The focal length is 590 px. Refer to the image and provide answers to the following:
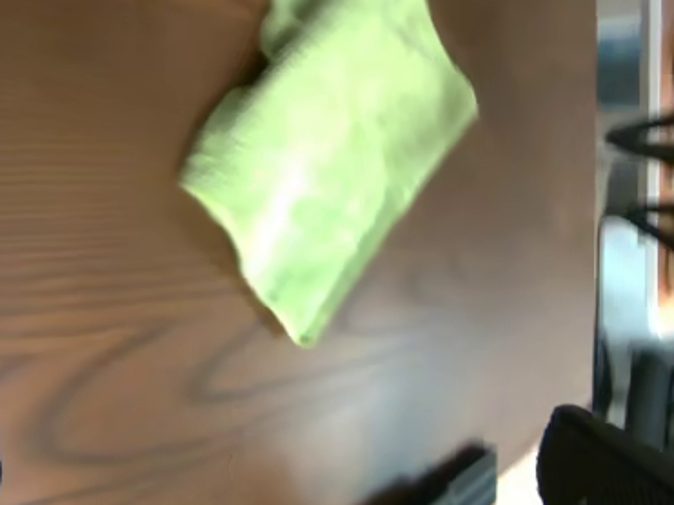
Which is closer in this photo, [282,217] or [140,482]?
[140,482]

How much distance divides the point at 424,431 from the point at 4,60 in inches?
18.13

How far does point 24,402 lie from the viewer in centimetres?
26.7

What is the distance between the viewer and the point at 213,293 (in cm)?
35.3

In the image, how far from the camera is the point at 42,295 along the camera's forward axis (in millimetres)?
270

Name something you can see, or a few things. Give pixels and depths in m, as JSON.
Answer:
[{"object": "cloth", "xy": [335, 137], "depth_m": 0.427}]

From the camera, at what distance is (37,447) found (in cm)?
27.4

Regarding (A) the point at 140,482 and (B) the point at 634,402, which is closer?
(A) the point at 140,482

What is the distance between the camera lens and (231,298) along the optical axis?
1.199ft

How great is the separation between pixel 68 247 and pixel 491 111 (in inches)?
18.45

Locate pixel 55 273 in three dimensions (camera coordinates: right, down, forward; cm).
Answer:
(-13.8, 1.0, 27.4)

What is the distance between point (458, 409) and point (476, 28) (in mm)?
373

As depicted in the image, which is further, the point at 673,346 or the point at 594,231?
the point at 673,346

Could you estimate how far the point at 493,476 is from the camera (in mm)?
630

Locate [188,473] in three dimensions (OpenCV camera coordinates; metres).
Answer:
(-0.090, 0.132, 0.349)

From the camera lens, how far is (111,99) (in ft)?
0.953

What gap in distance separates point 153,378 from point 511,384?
48.3cm

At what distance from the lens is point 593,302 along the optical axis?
2.971 ft
